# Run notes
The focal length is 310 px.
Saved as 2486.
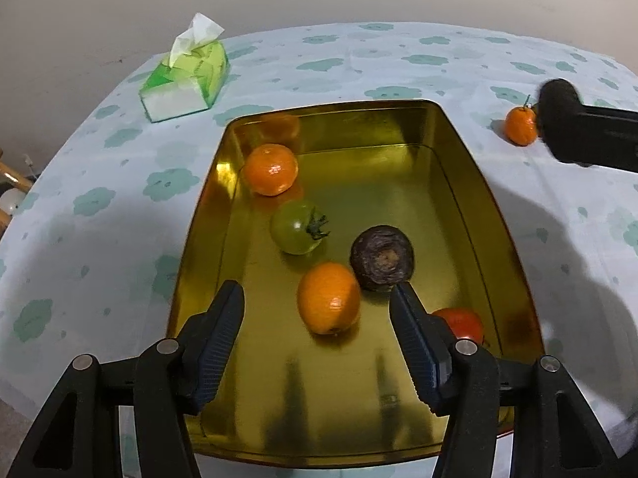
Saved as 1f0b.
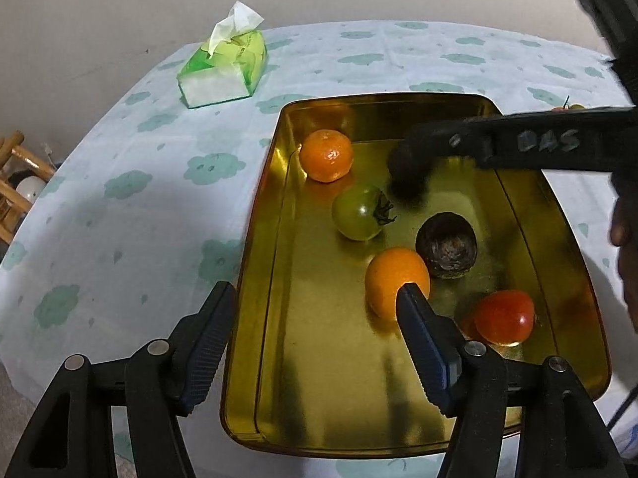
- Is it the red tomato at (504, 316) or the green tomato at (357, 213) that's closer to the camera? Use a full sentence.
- For the red tomato at (504, 316) versus the green tomato at (357, 213), closer to the camera is the red tomato.
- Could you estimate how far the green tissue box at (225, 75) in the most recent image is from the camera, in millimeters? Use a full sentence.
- From the look of it, the green tissue box at (225, 75) in the most recent image is 341 millimetres from the camera.
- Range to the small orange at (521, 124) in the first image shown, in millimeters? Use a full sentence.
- The distance between the lens and the small orange at (521, 124) in the first image shown is 239 millimetres.
